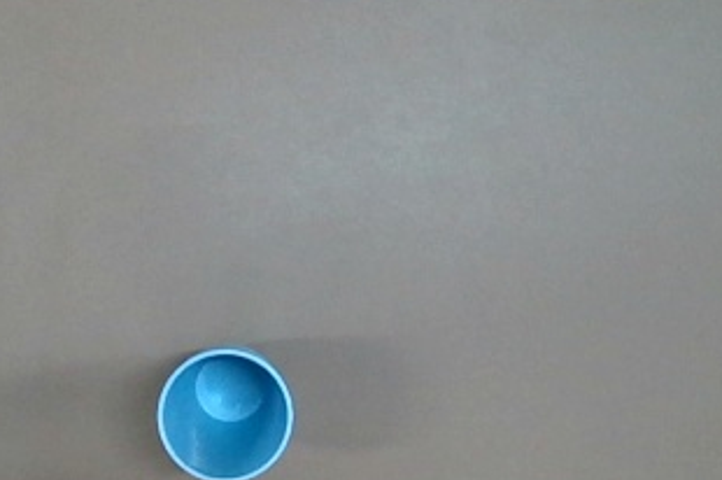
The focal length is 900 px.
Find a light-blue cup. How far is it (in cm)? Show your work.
Position in the image: (227, 413)
Edges: (159, 415), (292, 415)
Span in the image = 292 - 159 = 133 px
Actual span ≈ 8.6 cm
Depth = focal length * actual span / span in the image = 900 * 8.6 / 133 = 58.2 cm
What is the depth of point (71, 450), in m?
0.628
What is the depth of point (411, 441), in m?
0.623
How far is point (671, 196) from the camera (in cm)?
59.8
